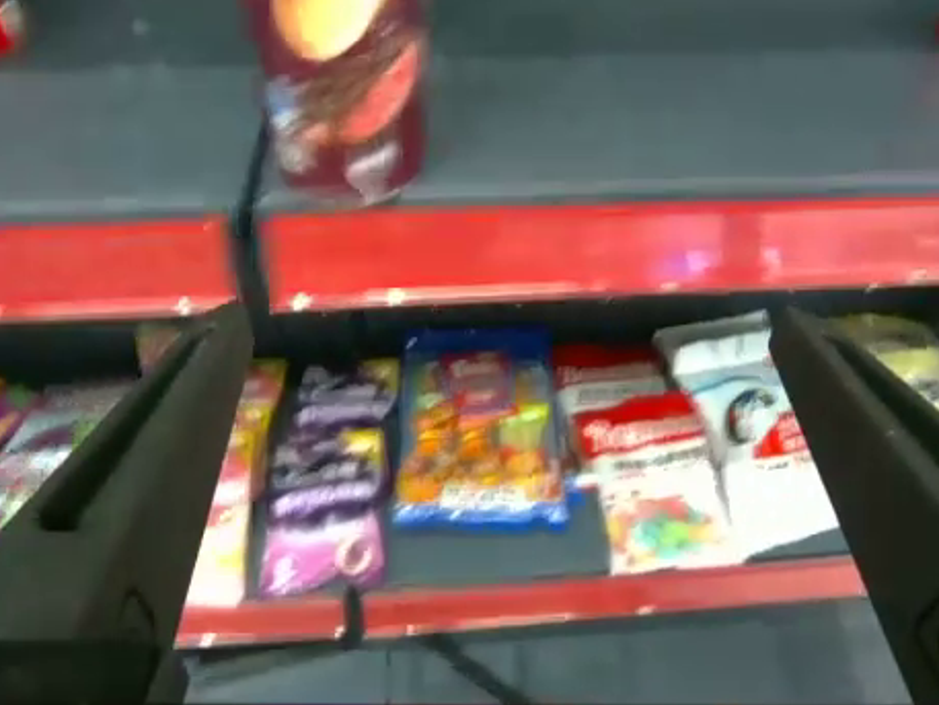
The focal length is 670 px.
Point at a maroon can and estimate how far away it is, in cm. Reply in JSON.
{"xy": [335, 23], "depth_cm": 23.2}
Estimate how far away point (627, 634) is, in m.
0.967
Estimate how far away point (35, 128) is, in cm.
32.8
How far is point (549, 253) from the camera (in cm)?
29.6
